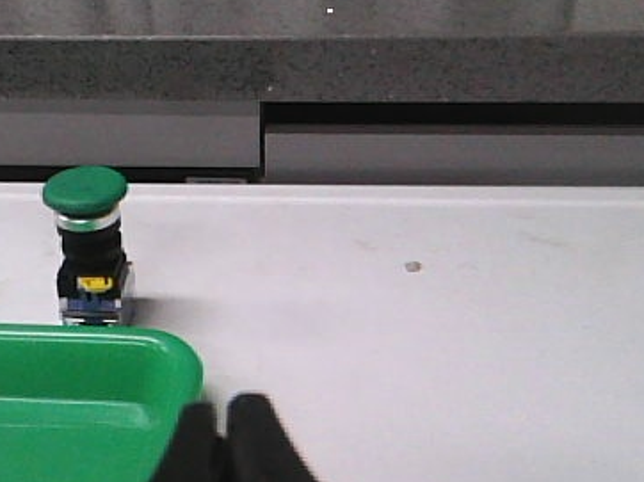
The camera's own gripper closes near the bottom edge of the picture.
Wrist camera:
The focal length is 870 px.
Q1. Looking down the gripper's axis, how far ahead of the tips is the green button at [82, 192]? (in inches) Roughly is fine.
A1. ~11 inches

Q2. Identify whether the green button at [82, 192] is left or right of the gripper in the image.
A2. left

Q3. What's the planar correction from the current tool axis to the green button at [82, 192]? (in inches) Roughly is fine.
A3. left by 3 inches and down by 2 inches

